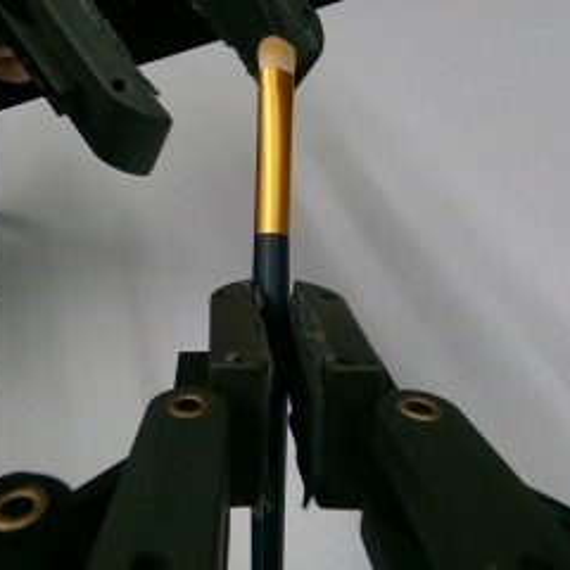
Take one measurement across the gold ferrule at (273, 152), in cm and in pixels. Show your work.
Actual size ≈ 2.9 cm
Edges: (271, 232), (277, 70)
Size in the image = √((277 − 271)² + (232 − 70)²) = 162 px
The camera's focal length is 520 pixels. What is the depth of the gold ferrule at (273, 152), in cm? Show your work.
Distance from the camera = focal length × actual size ÷ size in the image = 520 × 2.9 ÷ 162 = 9.3 cm
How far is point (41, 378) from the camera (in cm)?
26.9
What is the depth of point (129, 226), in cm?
32.9
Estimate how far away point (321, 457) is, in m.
0.072
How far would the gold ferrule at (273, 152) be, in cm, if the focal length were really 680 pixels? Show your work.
Distance from the camera = focal length × actual size ÷ size in the image = 680 × 2.9 ÷ 162 = 12.2 cm
